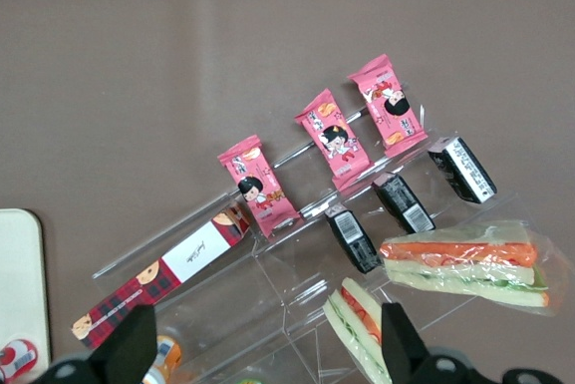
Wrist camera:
longest extent of the sandwich at column 485, row 259	14.0cm
width of the sandwich at column 485, row 259 in scene	6.6cm
viewer distance to the sandwich at column 485, row 259	32.7cm
